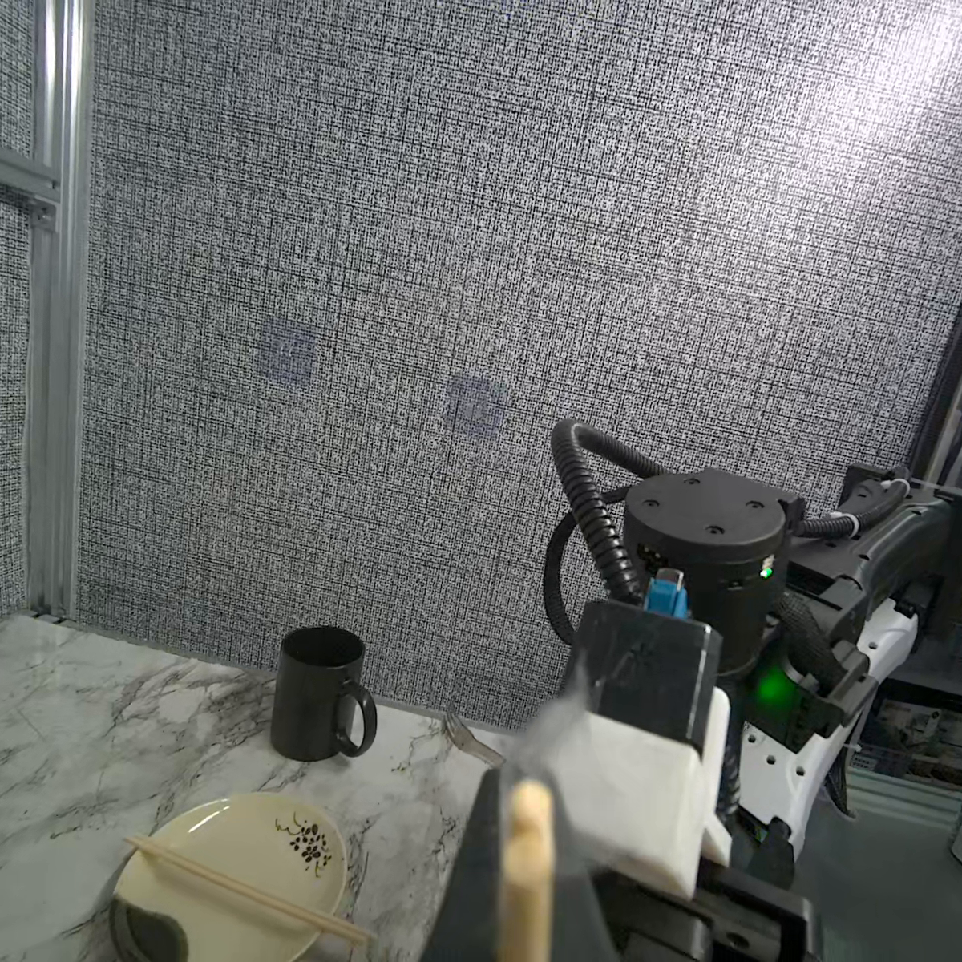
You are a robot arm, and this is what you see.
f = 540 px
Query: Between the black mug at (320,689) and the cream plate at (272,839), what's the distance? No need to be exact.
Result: It's about 12 cm.
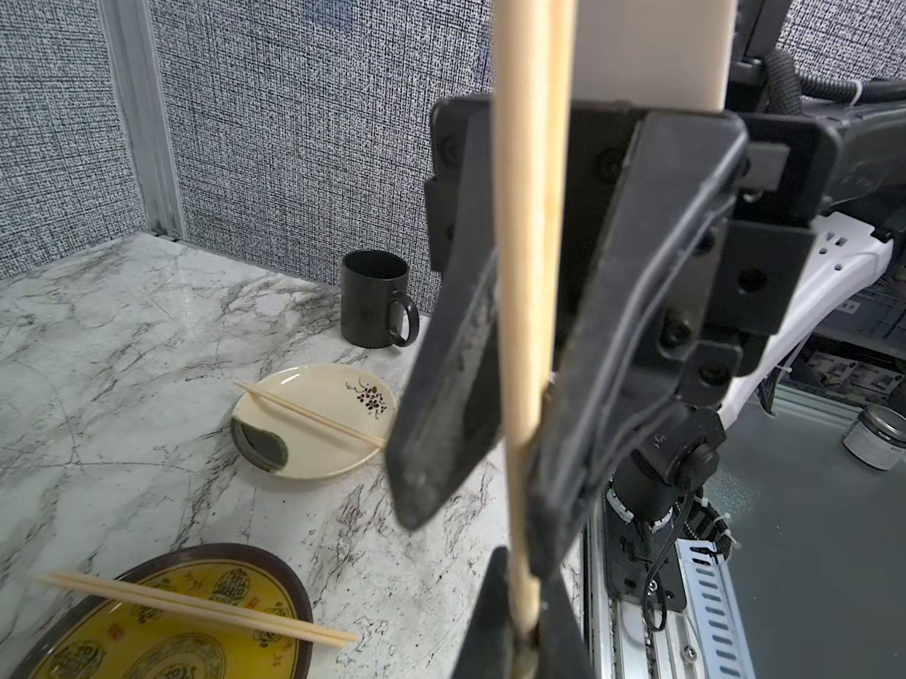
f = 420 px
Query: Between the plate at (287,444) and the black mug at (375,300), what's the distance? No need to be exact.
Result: It's about 18 cm.
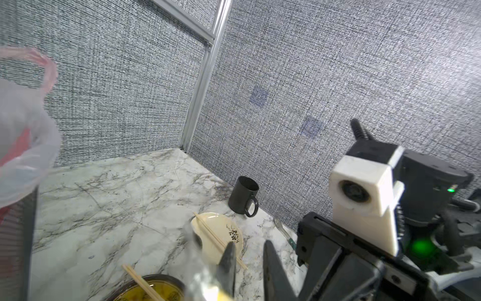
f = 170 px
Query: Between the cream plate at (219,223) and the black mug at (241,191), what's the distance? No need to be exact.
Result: It's about 11 cm.
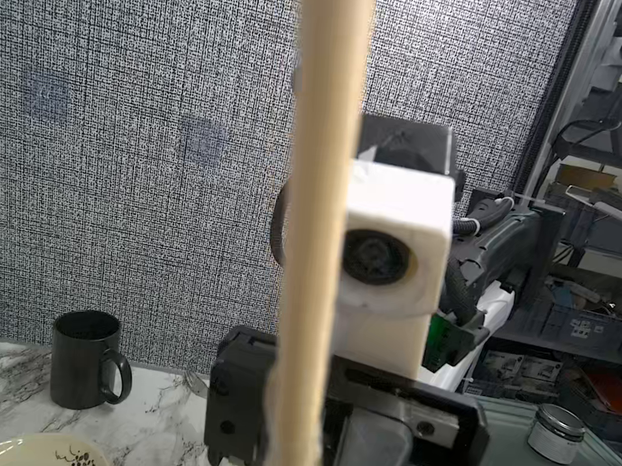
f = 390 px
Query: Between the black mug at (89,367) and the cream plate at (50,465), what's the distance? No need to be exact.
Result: It's about 11 cm.
